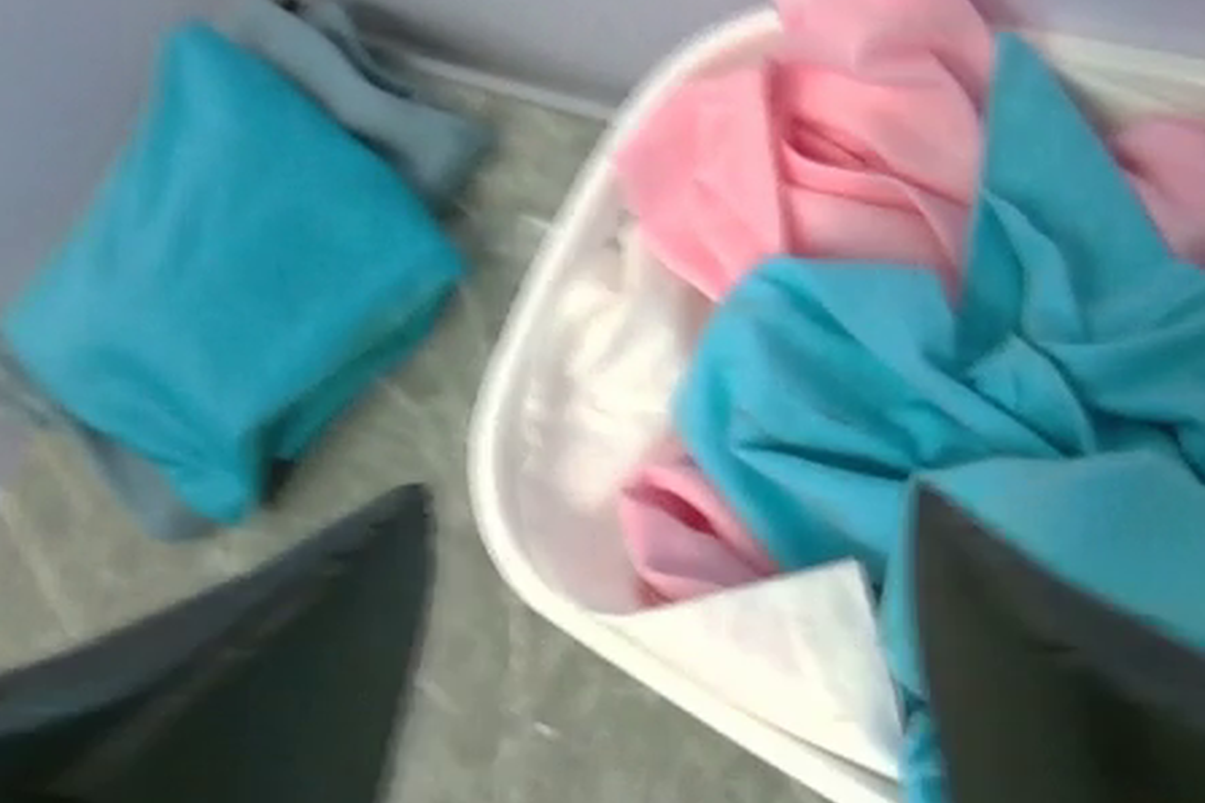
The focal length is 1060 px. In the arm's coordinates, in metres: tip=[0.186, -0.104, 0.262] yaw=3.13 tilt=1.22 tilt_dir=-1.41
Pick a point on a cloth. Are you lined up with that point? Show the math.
Cloth: pixel (246, 273)
Spot straight below the gripper: (1008, 642)
Offset right in the picture ≈ -0.327 m
Offset up in the picture ≈ 0.174 m
Picture right, in the arm's axes = (cos(yaw), sin(yaw)) = (cos(3.13), sin(3.13)) = (-1.000, 0.012)
Picture up, in the arm's axes = (-sin(yaw), cos(yaw)) = (-0.012, -1.000)
Move = offset right × picture right + offset up × picture up = -0.327 × (-1.000, 0.012) + 0.174 × (-0.012, -1.000) = (0.325, -0.178) m
New position = tip + move = (0.186, -0.104) + (0.325, -0.178) = (0.511, -0.282) m
Distance to move = √(0.325² + (-0.178)²) = 0.371 m
Lined up (within 0.02 m)? 0.371 ≥ 0.02, so no
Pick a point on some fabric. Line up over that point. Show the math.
Fabric: pixel (432, 144)
Spot straight below the gripper: (1008, 642)
Offset right in the picture ≈ -0.257 m
Offset up in the picture ≈ 0.248 m
Picture right, in the arm's axes = (cos(yaw), sin(yaw)) = (cos(3.13), sin(3.13)) = (-1.000, 0.012)
Picture up, in the arm's axes = (-sin(yaw), cos(yaw)) = (-0.012, -1.000)
Move = offset right × picture right + offset up × picture up = -0.257 × (-1.000, 0.012) + 0.248 × (-0.012, -1.000) = (0.254, -0.251) m
New position = tip + move = (0.186, -0.104) + (0.254, -0.251) = (0.440, -0.355) m
Distance to move = √(0.254² + (-0.251)²) = 0.357 m
Lined up already (within 0.02 m)? 0.357 ≥ 0.02, so no
